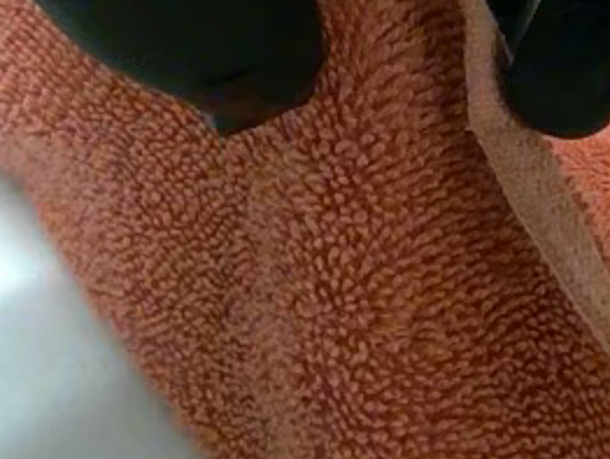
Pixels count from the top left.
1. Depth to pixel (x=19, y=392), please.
The camera is 16.3 centimeters from pixel (x=19, y=392).
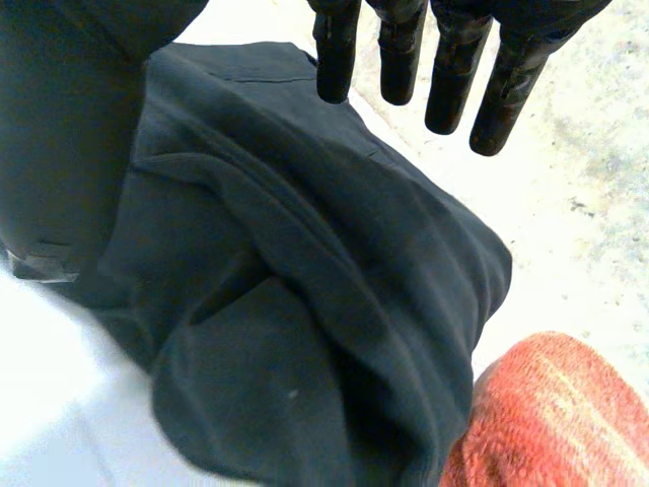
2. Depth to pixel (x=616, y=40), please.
The camera is 45.8 centimeters from pixel (x=616, y=40).
